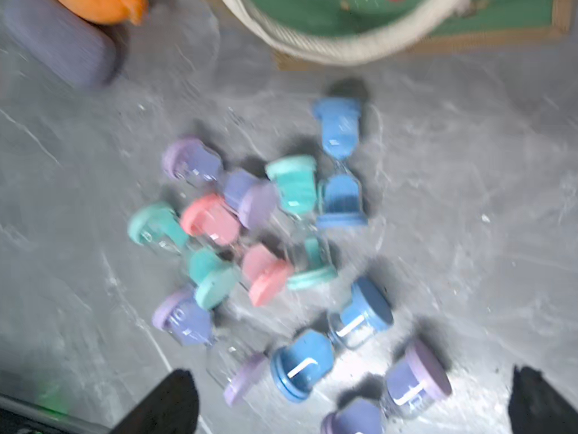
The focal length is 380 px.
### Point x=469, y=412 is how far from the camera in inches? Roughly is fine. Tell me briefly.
I'd estimate 12 inches.

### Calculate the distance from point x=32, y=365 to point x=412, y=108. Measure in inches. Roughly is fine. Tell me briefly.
That's roughly 19 inches.

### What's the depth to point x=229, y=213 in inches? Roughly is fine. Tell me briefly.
Point x=229, y=213 sits about 14 inches away.

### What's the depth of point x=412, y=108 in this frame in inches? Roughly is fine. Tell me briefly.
Around 12 inches.

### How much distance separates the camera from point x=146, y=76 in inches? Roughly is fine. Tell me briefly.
Its depth is about 17 inches.

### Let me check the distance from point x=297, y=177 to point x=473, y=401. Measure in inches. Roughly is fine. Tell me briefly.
That's roughly 9 inches.

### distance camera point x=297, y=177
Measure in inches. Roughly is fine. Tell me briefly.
Its depth is about 13 inches.

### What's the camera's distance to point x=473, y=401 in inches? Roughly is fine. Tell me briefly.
Roughly 12 inches from the viewpoint.

